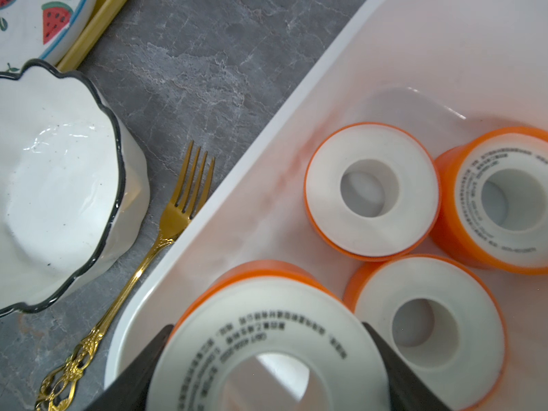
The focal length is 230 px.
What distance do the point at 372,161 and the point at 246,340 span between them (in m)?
0.107

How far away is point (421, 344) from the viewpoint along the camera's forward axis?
13.1cm

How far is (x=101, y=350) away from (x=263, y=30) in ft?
0.811

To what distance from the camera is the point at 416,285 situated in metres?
0.118

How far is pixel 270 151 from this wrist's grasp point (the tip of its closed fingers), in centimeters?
7.3

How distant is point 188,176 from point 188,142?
25 mm

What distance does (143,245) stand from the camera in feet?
0.533

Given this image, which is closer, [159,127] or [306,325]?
[306,325]

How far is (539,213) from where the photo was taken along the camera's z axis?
0.122 meters

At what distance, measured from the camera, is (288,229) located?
0.152m

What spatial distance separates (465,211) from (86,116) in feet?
0.811

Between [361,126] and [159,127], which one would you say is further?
[159,127]

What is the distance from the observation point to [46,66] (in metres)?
0.136

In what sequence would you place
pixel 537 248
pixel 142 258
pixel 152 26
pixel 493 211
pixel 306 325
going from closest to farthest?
pixel 306 325, pixel 537 248, pixel 493 211, pixel 142 258, pixel 152 26

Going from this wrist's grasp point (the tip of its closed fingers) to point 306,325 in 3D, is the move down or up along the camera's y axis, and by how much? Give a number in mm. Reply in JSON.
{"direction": "up", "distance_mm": 19}

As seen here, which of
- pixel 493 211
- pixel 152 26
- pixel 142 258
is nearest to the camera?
pixel 493 211

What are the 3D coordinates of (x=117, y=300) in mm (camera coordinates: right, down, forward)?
(-110, 62, 158)

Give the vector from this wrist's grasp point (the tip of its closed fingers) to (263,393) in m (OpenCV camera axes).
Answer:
(-0.004, 0.057, 0.046)

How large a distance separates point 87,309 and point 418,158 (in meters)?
0.233

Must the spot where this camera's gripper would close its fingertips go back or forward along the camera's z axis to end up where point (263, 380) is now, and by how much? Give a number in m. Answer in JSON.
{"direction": "forward", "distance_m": 0.048}

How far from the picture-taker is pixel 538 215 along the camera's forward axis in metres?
0.122

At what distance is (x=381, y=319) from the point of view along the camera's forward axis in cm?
11.8

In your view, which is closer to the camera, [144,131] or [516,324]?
[516,324]

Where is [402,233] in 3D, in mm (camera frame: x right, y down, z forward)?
(66, 13, 120)

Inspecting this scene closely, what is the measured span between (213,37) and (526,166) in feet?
0.706

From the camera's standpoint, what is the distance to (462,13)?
0.112 metres

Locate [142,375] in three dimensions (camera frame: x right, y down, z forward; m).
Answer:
(-0.038, 0.046, 0.065)
